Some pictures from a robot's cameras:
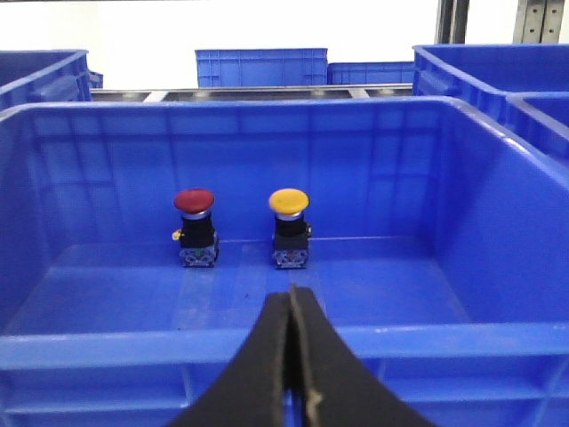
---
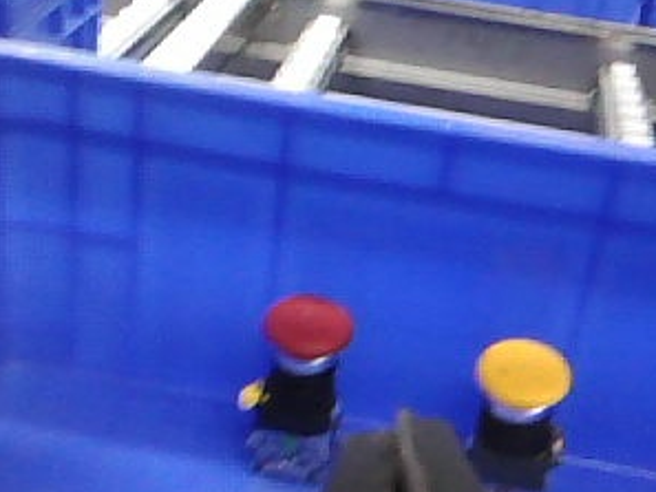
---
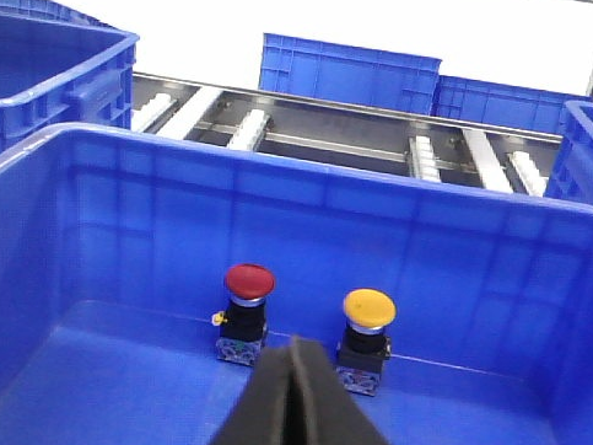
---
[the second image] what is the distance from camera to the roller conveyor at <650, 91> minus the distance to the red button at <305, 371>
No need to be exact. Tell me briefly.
Estimated 22 inches.
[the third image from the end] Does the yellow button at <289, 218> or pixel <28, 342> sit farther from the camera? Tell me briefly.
The yellow button at <289, 218> is the farther one.
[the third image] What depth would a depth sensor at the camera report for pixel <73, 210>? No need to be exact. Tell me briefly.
Roughly 18 inches.
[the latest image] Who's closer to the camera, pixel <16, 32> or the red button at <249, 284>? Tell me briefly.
The red button at <249, 284> is closer to the camera.
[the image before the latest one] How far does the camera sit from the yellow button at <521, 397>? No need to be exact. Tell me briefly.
I'd estimate 16 inches.
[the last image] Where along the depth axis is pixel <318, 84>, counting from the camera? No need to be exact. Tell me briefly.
47 inches from the camera.
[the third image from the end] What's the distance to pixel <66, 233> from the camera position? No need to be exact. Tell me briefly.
Pixel <66, 233> sits about 18 inches away.
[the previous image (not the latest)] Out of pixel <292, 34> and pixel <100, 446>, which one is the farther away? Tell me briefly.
Looks like pixel <292, 34>.
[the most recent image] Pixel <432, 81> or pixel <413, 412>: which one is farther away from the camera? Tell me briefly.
I think pixel <432, 81>.
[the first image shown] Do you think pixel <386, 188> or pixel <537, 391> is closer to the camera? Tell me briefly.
Pixel <537, 391> is closest.
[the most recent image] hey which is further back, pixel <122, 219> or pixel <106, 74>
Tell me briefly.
Pixel <106, 74> is deeper.
